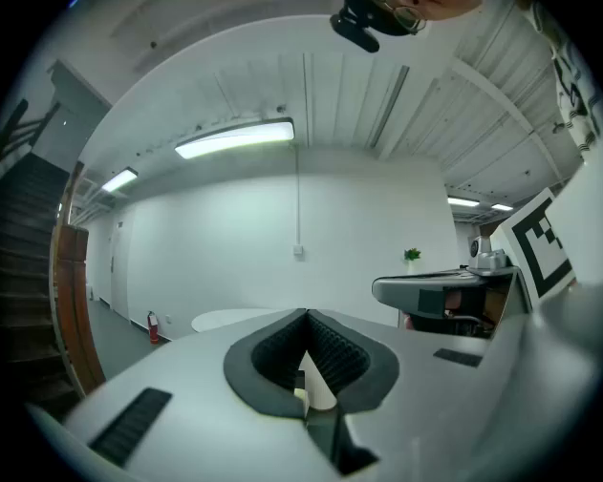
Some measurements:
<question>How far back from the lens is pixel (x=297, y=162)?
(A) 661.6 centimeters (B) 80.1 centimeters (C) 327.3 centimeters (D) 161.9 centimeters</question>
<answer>(D)</answer>
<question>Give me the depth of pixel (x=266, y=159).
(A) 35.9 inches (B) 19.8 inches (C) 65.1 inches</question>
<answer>(C)</answer>
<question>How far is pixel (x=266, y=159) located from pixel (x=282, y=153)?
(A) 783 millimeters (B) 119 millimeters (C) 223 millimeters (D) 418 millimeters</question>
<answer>(C)</answer>
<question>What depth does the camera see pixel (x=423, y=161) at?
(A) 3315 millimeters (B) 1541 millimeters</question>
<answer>(B)</answer>
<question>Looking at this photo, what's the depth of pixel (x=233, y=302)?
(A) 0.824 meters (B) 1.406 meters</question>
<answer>(B)</answer>
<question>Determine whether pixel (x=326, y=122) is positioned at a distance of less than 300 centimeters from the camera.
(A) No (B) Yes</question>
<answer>(B)</answer>
